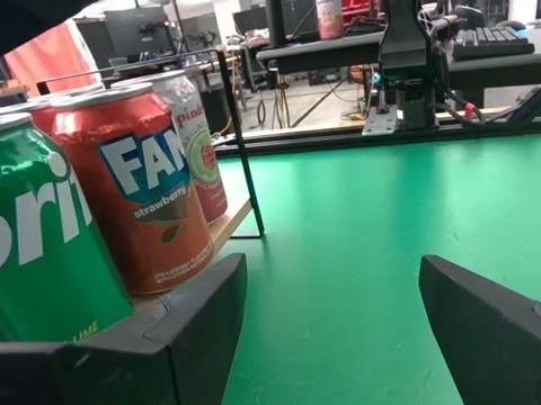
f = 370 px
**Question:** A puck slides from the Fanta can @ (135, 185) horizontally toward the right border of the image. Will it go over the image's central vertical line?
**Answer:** yes

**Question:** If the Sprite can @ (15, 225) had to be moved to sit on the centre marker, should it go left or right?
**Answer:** right

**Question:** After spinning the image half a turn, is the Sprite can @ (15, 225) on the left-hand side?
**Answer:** no

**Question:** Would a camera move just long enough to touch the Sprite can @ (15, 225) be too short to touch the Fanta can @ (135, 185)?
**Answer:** yes

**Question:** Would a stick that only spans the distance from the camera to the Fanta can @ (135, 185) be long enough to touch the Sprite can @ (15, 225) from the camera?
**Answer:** yes

